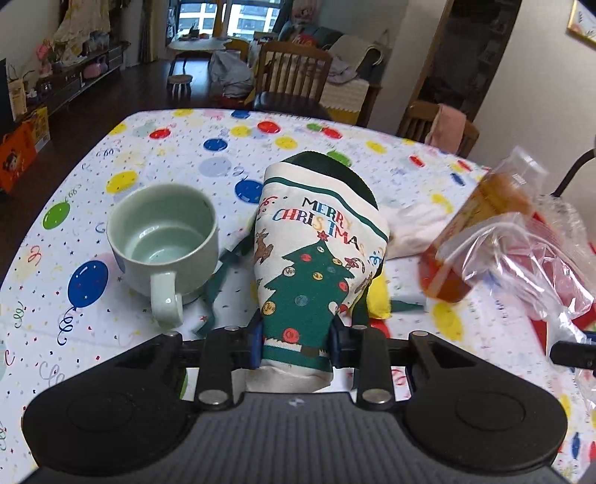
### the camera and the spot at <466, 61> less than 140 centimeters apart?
Nope.

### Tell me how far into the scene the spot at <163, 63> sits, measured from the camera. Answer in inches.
About 121.3 inches.

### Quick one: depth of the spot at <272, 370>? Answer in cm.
About 10.7 centimeters.

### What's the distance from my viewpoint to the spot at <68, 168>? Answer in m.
About 1.305 meters.

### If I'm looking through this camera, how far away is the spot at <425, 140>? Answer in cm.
About 102.6 centimeters.

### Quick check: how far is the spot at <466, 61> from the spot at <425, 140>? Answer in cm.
About 250.3 centimeters.

